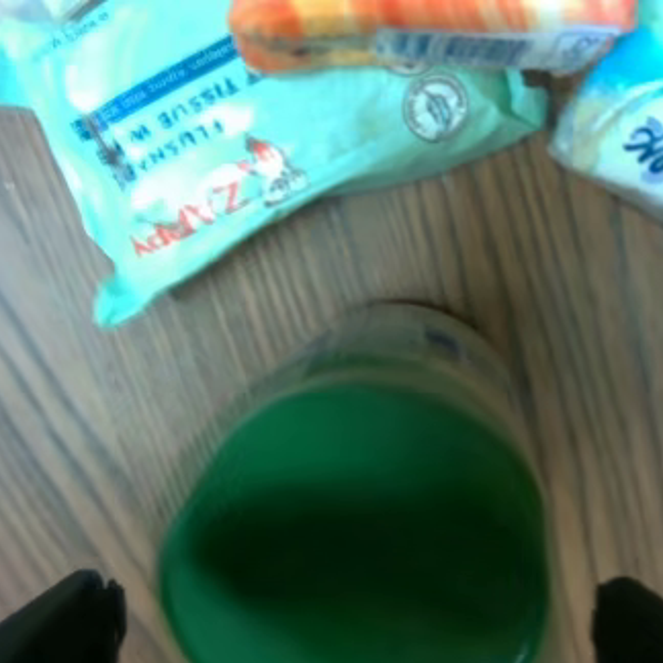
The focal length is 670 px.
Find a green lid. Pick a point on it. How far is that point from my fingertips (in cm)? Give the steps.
Where the fingertips would meet: pixel (369, 609), depth: about 9.5 cm
Green lid: pixel (357, 590), depth: about 9.2 cm
Forward = object depth - fingertip depth = 9.2 - 9.5 = -0.3 cm
Right of the fingertips: about -0.2 cm
Down from the fingertips: about -0.4 cm
Distance = sqrt(forward^2 + right^2 + down^2) = sqrt((-0.3)^2 + (-0.2)^2 + (-0.4)^2) = 0.5 cm
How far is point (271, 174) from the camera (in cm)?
14.9
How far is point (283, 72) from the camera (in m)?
0.143
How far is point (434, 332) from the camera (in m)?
0.153
